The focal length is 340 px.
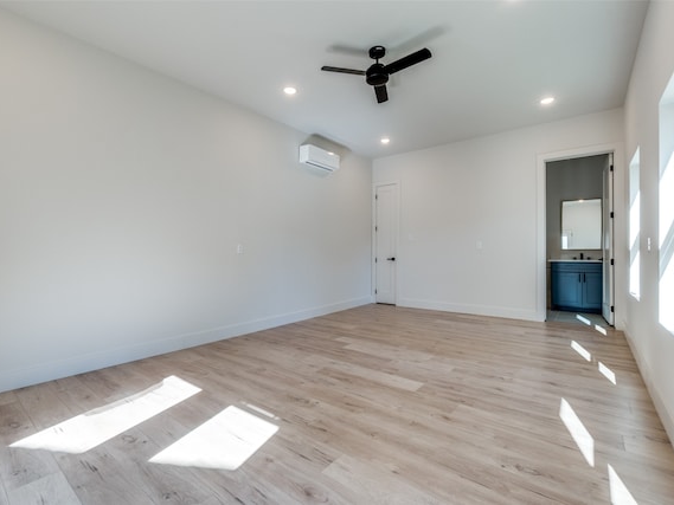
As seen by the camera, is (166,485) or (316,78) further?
(316,78)

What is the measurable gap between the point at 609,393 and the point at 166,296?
13.1ft

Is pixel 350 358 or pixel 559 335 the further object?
pixel 559 335

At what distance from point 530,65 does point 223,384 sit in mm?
4080

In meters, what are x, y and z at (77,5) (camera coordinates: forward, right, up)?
(2.52, -1.94, 1.85)

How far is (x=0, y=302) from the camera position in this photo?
2.53m

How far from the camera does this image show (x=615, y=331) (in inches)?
173

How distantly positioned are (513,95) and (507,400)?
3.40 m

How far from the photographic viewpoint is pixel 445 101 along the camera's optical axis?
4.12 m

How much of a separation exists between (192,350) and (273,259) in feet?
5.26

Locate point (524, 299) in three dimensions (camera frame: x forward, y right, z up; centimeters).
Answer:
(513, 280, -71)

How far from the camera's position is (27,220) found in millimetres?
2660

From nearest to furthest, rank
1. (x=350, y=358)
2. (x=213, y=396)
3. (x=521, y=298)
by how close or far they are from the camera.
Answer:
(x=213, y=396)
(x=350, y=358)
(x=521, y=298)

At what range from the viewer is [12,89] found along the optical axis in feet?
8.51

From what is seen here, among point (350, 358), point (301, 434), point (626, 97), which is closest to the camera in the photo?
point (301, 434)

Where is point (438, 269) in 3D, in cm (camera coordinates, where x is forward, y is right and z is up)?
(597, 178, -29)

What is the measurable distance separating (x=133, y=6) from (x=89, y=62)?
0.82 metres

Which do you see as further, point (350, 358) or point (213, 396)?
point (350, 358)

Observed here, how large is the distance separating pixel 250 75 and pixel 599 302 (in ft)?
20.1

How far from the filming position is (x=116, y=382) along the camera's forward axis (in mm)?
2752

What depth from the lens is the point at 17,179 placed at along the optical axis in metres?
2.61

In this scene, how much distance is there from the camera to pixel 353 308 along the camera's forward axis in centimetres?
622

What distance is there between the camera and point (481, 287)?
5.52 meters
